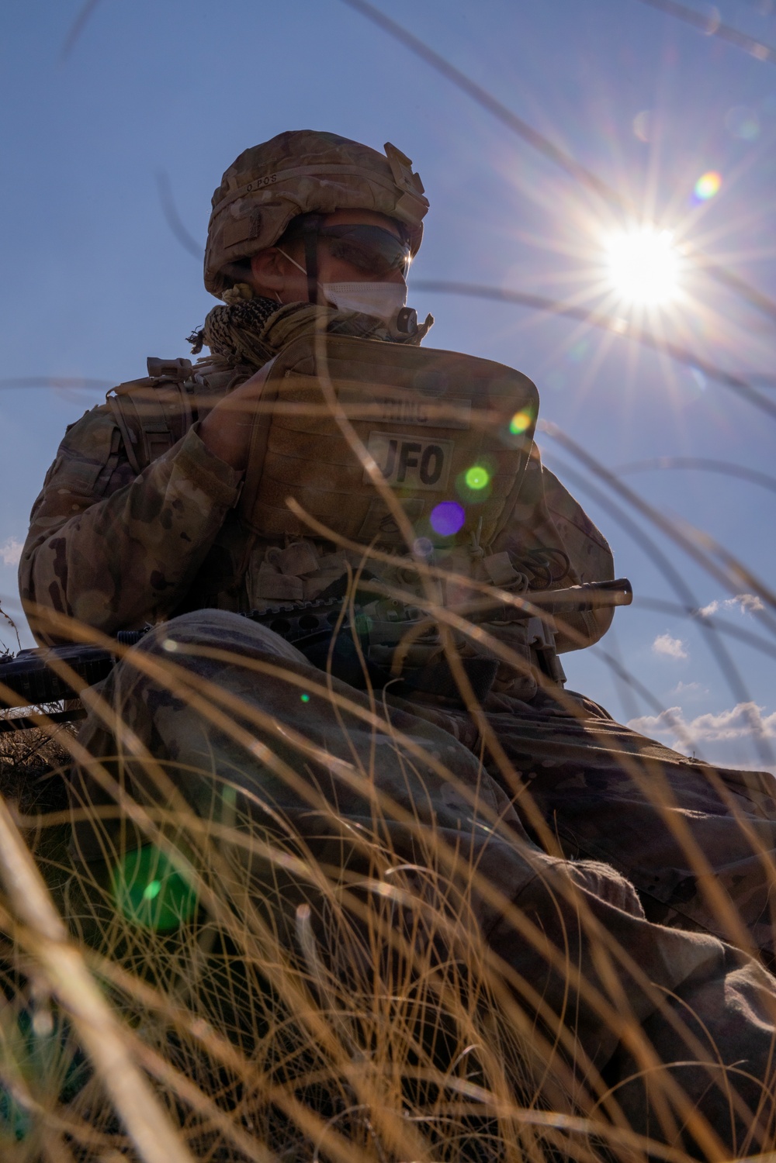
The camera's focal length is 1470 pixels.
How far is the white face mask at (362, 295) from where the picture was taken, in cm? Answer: Somewhere near 172 centimeters.
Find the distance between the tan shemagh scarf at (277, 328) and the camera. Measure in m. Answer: The depth is 1.60 meters.
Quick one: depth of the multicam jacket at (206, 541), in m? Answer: Roughly 1.53 meters.
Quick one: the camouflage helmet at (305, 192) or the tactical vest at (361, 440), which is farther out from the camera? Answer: It's the camouflage helmet.
